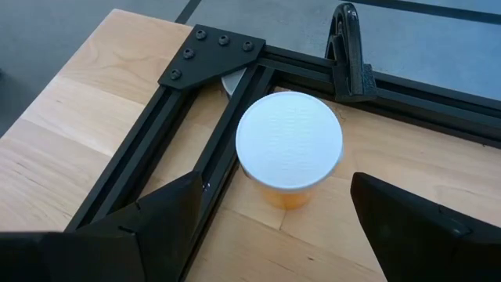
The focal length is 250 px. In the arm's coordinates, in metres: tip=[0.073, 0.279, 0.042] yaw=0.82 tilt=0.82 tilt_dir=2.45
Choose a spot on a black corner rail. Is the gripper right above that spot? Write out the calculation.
Black corner rail: at (226, 125)
Going straight down, the gripper lands at: (276, 187)
Gap right in the image ≈ -0.029 m
Gap up in the image ≈ 0.053 m
Image right, in the arm's axes = (cos(yaw), sin(yaw)) = (cos(0.82), sin(0.82)) = (0.682, 0.731)
Image up, in the arm's axes = (-sin(yaw), cos(yaw)) = (-0.731, 0.682)
Move = gap right · image right + gap up · image up = -0.029 · (0.682, 0.731) + 0.053 · (-0.731, 0.682) = (-0.059, 0.015) m
Target = tip + move = (0.073, 0.279) + (-0.059, 0.015) = (0.014, 0.294) m
Length of the move = √((-0.059)² + 0.015²) = 0.061 m
Lined up (within 0.02 m)? 0.061 ≥ 0.02, so no
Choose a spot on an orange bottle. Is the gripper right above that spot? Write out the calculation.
Orange bottle: at (289, 150)
Going straight down, the gripper lands at: (276, 187)
Gap right in the image ≈ 0.007 m
Gap up in the image ≈ 0.013 m
Image right, in the arm's axes = (cos(yaw), sin(yaw)) = (cos(0.82), sin(0.82)) = (0.682, 0.731)
Image up, in the arm's axes = (-sin(yaw), cos(yaw)) = (-0.731, 0.682)
Move = gap right · image right + gap up · image up = 0.007 · (0.682, 0.731) + 0.013 · (-0.731, 0.682) = (-0.005, 0.014) m
Target = tip + move = (0.073, 0.279) + (-0.005, 0.014) = (0.068, 0.293) m
Length of the move = √((-0.005)² + 0.014²) = 0.015 m
Lined up (within 0.02 m)? 0.015 < 0.02, so yes
